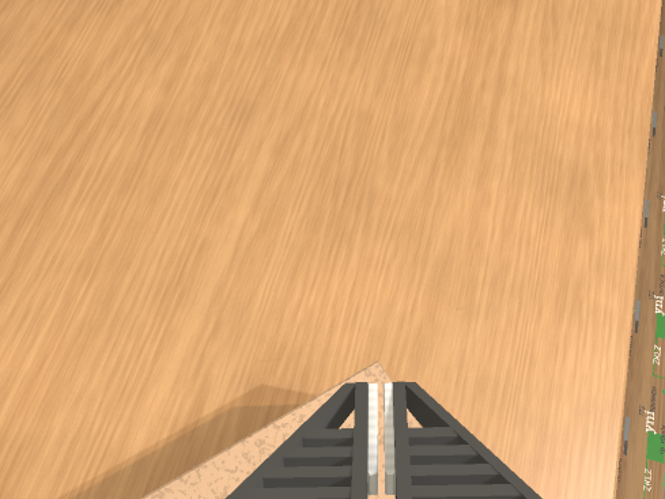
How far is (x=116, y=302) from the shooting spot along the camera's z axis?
1.081 feet

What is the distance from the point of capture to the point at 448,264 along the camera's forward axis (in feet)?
1.165

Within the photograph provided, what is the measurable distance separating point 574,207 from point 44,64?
0.257 m

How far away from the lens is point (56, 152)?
35.6 centimetres

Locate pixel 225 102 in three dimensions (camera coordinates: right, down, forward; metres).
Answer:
(-0.050, -0.069, 0.378)

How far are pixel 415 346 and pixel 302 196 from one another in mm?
85

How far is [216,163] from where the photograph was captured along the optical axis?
36.3 cm

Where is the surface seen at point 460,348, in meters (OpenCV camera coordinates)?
(0.055, 0.042, 0.338)

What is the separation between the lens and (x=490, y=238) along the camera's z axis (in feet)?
1.192

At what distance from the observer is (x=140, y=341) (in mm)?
323

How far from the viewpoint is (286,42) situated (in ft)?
1.308

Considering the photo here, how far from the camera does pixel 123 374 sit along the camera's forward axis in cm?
31.7

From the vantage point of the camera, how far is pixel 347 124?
0.382m

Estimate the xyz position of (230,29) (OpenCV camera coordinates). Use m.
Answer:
(-0.050, -0.109, 0.398)
